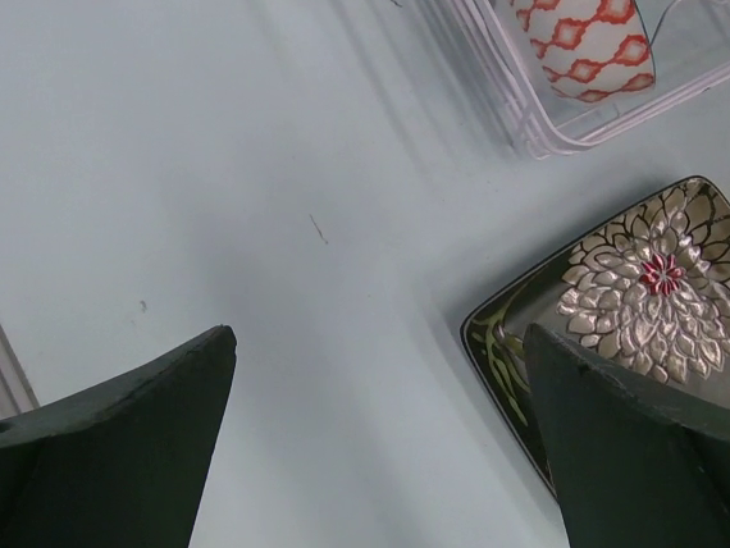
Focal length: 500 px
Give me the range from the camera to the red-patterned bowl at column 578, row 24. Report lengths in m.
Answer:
0.235 m
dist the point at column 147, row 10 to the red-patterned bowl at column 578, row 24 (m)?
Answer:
0.310 m
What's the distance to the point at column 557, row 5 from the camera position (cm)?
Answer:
23.6 cm
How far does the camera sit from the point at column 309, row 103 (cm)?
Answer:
36.6 cm
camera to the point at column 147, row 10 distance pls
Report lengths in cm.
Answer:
37.8 cm
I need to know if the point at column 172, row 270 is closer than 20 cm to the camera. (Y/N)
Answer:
N
